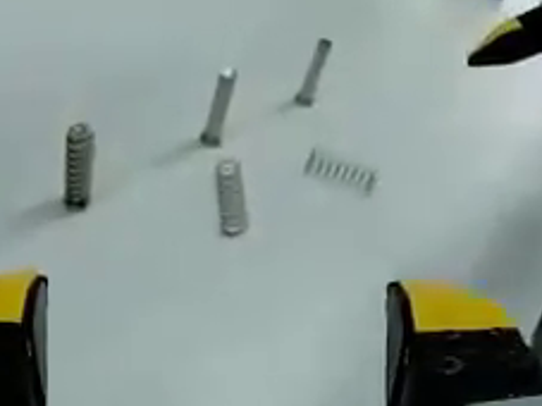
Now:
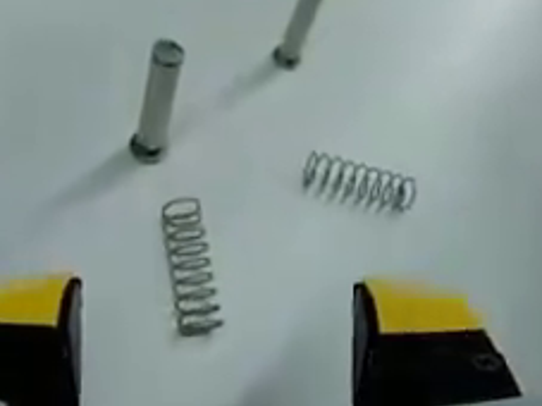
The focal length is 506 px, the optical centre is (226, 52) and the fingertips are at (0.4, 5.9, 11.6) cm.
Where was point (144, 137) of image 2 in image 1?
[209, 132]
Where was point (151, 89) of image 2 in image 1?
[217, 100]
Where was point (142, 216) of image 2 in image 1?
[204, 176]
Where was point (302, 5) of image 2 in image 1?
[313, 64]
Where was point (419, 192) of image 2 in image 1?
[380, 182]
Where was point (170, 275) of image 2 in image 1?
[219, 213]
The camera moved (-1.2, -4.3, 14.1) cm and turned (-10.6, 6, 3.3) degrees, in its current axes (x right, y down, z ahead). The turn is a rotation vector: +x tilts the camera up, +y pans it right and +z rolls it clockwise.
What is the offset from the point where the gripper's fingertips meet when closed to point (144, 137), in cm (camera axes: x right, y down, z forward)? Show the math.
Same point in image 1: (209, 132)
Lens distortion: small
With the camera's turn undone = (209, 132) rotated by (10.6, -6, -3.3) degrees = (158, 40)
Shift in y = 40 - 137 = -97 px
Pixels from centre = 40 - 52 = -12 px
Depth = (focal length * move down - pixels from centre * move ahead) / shift = (506 * (-4.3) - (-12) * 14.1) / (-97) = (-2175.8 - (-169.2)) / (-97) = -2006.6 / (-97) = 20.7 cm
Right of the camera = (x - centre x) * depth / focal length = (144 - 226) * 20.7 / 506 = -3.4 cm
Down from the camera = (y - centre y) * depth / focal length = (137 - 52) * 20.7 / 506 = 3.5 cm
From the fingertips = (right, down, depth) - fingertips = (-3.4, 3.5, 20.7) - (0.4, 5.9, 11.6) = (-3.8, -2.4, 9.1) cm
Between the fingers? no
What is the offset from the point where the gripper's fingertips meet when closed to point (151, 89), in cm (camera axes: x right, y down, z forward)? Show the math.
Same point in image 1: (217, 100)
Lens distortion: small
With the camera's turn undone = (217, 100) rotated by (10.6, -6, -3.3) degrees = (164, 8)
Shift in y = 8 - 89 = -81 px
Pixels from centre = 8 - 52 = -44 px
Depth = (focal length * move down - pixels from centre * move ahead) / shift = (506 * (-4.3) - (-44) * 14.1) / (-81) = (-2175.8 - (-620.4)) / (-81) = -1555.4 / (-81) = 19.2 cm
Right of the camera = (x - centre x) * depth / focal length = (151 - 226) * 19.2 / 506 = -2.8 cm
Down from the camera = (y - centre y) * depth / focal length = (89 - 52) * 19.2 / 506 = 1.4 cm
From the fingertips = (right, down, depth) - fingertips = (-2.8, 1.4, 19.2) - (0.4, 5.9, 11.6) = (-3.2, -4.5, 7.6) cm
Between the fingers? no
